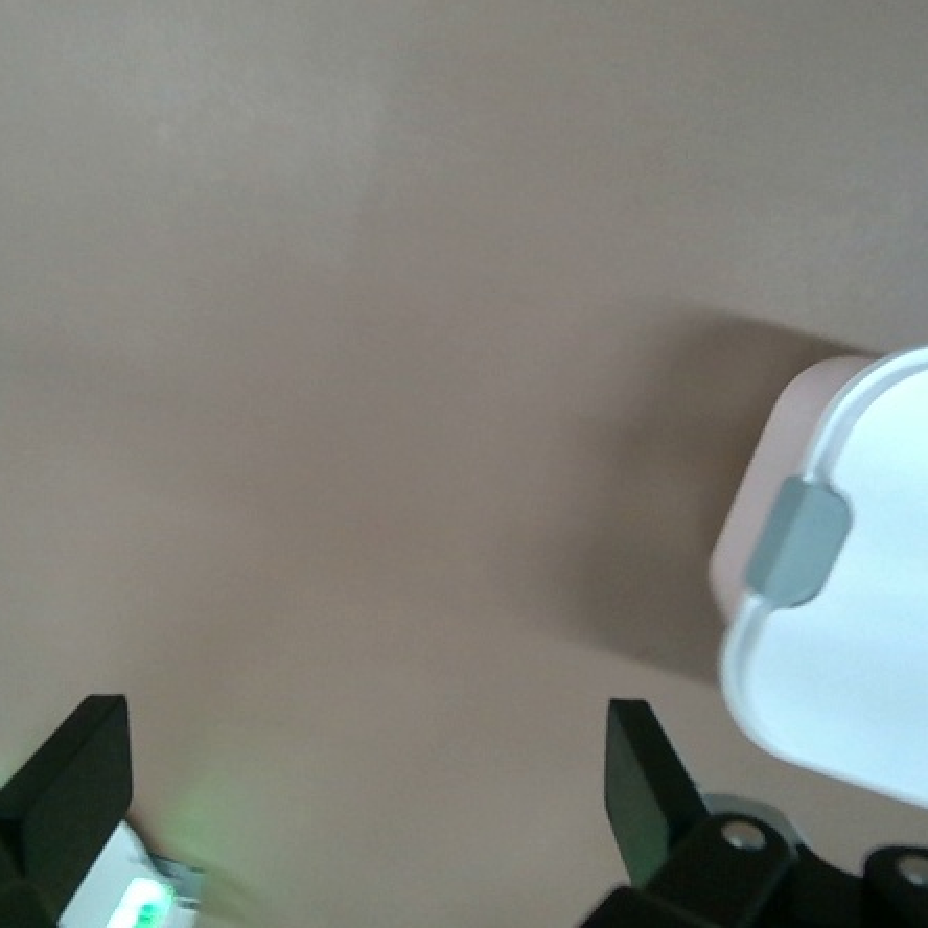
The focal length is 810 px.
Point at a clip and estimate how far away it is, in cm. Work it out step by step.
Pixel: (799, 544)
Edges: (771, 604), (827, 485)
Apparent size = sqrt((827 - 771)^2 + (604 - 485)^2) = 132 px
Real size ≈ 6.7 cm
Depth = focal length * real size / apparent size = 810 * 6.7 / 132 = 41.1 cm
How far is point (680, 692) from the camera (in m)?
0.60
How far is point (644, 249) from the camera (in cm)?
53.1
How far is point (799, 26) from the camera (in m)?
0.49
